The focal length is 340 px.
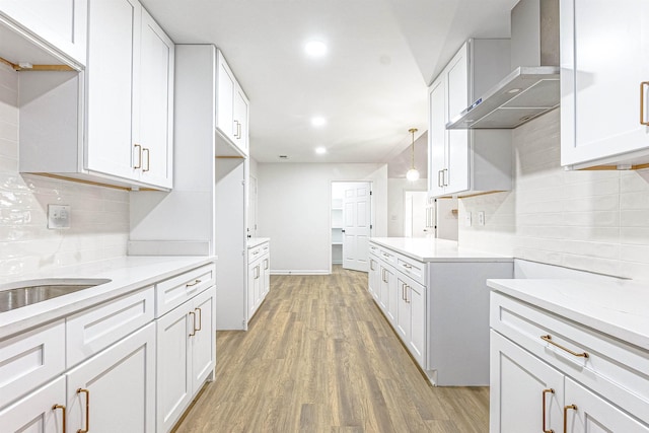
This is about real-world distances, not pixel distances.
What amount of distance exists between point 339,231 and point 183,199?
294 inches

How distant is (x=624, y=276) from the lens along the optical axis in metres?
1.47

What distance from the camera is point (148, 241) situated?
2326 mm

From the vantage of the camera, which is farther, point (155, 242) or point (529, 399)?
point (155, 242)

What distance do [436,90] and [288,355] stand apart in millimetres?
2665

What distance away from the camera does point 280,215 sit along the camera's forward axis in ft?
23.8

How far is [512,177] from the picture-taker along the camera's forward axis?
7.91 ft

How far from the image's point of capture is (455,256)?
2.45m

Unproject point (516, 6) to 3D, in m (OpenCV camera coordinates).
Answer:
(1.12, -1.22, 1.98)

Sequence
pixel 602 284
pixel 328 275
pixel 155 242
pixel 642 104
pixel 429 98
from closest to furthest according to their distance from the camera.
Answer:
pixel 642 104 < pixel 602 284 < pixel 155 242 < pixel 429 98 < pixel 328 275

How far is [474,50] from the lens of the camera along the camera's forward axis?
2371 millimetres

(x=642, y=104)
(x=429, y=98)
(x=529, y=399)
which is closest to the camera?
(x=642, y=104)

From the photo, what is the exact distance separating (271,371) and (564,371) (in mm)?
2051

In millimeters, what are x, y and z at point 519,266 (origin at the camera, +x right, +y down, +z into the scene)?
(1293, 329, 2244)

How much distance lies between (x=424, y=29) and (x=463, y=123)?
69cm

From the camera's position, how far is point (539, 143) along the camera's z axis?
2104 mm

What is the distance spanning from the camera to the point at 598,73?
1.19 meters

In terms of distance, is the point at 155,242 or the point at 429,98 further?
the point at 429,98

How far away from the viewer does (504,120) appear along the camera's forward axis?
2.20 metres

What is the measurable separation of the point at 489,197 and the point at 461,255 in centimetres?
57

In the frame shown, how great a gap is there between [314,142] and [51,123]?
4.22 metres

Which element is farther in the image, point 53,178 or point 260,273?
point 260,273

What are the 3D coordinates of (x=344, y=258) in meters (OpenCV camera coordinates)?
(0.46, 0.97, 7.95)
